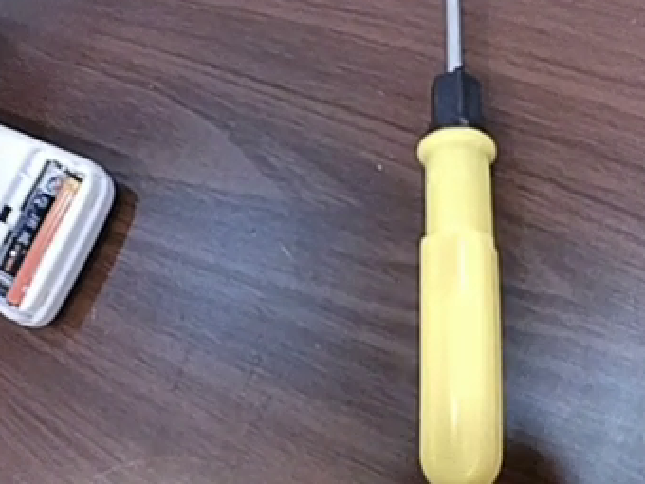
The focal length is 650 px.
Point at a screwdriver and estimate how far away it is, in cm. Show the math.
Pixel: (461, 291)
Opposite edges: (426, 222), (492, 221)
Size in the image = √((492 - 426)² + (222 - 221)²) = 66 px
Physical size ≈ 1.5 cm
Distance = focal length × physical size / size in the image = 650 × 1.5 / 66 = 14.8 cm
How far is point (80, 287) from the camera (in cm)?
18.5
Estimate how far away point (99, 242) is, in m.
0.189
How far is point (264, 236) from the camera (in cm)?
17.3
